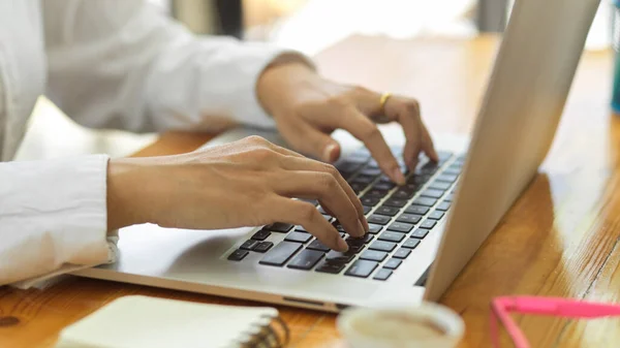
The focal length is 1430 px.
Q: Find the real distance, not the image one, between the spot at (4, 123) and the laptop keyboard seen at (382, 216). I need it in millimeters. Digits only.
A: 376
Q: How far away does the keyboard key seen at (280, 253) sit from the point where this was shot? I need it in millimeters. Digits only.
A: 915
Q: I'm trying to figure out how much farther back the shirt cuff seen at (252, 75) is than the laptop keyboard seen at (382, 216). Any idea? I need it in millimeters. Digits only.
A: 259
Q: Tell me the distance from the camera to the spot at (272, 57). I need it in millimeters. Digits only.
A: 1259
